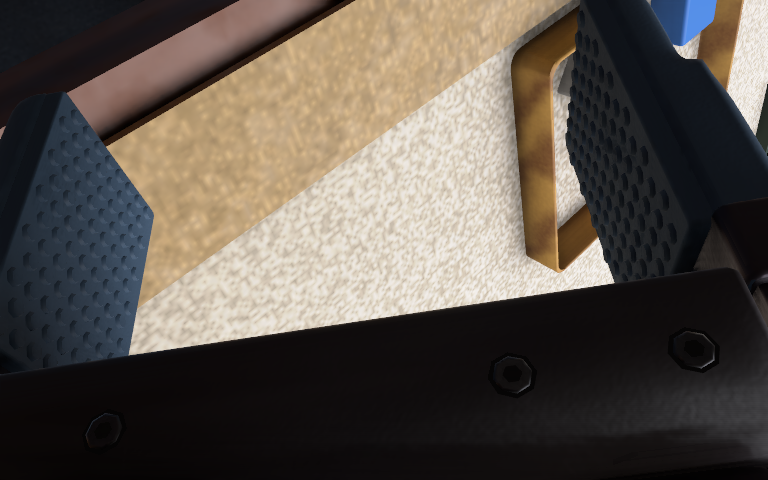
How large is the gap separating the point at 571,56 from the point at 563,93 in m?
0.02

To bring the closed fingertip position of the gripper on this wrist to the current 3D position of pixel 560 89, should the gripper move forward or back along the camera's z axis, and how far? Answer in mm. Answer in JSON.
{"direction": "forward", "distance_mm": 292}

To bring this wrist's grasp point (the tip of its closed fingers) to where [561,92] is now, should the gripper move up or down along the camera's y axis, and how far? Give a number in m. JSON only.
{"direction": "up", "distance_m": 0.074}

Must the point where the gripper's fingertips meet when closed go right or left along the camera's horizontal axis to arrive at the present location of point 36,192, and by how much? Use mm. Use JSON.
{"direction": "left", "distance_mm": 48}

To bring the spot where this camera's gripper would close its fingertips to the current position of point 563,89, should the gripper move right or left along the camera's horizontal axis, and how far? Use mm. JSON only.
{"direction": "right", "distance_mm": 129}

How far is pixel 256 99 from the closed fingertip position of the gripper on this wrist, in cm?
14.8

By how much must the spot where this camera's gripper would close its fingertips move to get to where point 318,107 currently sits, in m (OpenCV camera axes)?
(-0.020, -0.036, 0.161)

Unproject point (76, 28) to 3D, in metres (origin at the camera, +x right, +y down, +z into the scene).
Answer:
(-0.430, -0.296, 0.880)

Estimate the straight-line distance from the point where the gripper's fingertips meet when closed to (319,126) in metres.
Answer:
0.17

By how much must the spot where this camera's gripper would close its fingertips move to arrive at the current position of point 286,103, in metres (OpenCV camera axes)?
(-0.033, -0.035, 0.148)

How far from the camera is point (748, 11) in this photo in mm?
578

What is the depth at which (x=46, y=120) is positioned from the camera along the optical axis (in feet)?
0.37

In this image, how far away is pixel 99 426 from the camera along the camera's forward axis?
0.219ft

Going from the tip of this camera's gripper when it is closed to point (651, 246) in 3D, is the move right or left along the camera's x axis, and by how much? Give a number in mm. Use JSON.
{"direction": "right", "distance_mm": 50}

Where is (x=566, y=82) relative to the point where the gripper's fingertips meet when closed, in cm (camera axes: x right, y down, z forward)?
(13.1, -8.0, 28.8)

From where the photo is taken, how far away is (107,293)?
0.12 meters

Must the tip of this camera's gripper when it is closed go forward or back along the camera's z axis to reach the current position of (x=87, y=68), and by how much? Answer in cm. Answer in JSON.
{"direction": "forward", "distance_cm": 10.8}

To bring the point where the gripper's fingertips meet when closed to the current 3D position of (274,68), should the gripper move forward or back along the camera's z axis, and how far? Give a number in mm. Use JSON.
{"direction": "forward", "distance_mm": 137}
